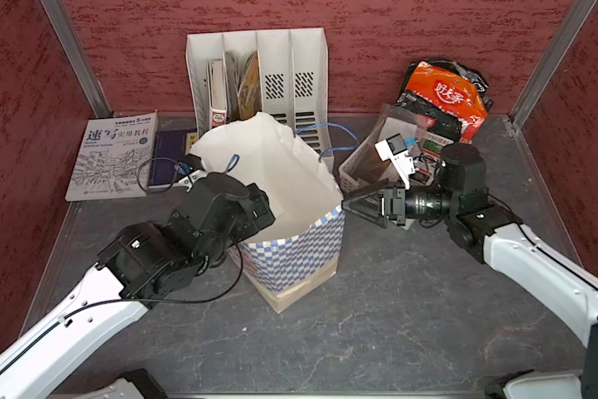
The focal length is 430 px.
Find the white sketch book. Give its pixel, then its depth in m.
(115, 156), 1.117 m
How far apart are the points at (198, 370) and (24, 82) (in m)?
0.682
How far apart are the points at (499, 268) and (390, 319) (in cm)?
34.4
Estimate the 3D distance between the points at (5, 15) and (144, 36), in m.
0.298
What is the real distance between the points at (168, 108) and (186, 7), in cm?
34.5
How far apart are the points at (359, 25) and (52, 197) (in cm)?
83.8
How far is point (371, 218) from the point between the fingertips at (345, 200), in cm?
7.8
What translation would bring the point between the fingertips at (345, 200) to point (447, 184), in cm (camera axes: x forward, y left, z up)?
-8.0, -14.8, 3.3
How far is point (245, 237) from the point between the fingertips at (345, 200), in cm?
21.0
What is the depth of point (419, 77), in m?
1.028
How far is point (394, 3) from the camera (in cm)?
99.9
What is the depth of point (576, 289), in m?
0.488
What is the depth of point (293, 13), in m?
1.016
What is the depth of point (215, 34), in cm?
103.6
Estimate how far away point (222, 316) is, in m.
0.880
